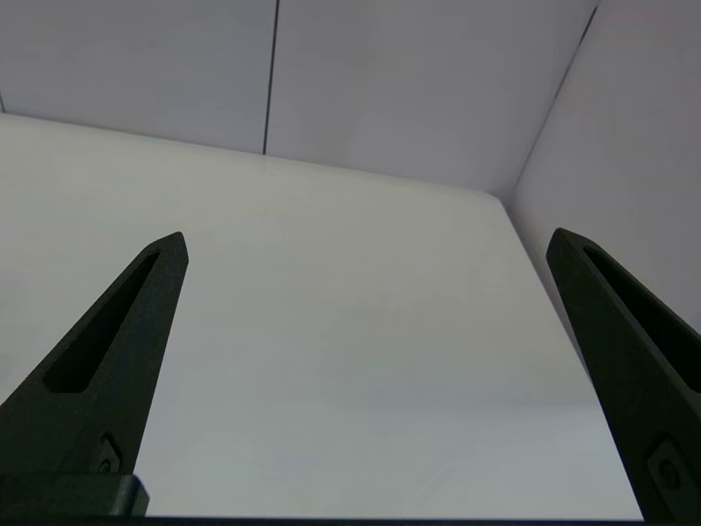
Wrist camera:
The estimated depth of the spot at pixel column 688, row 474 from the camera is 8 centimetres.
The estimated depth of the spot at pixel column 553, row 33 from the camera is 61 centimetres.
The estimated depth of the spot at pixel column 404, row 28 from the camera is 61 centimetres.
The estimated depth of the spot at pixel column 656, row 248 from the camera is 43 centimetres.
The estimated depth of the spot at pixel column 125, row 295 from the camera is 10 centimetres.
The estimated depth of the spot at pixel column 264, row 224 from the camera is 57 centimetres.
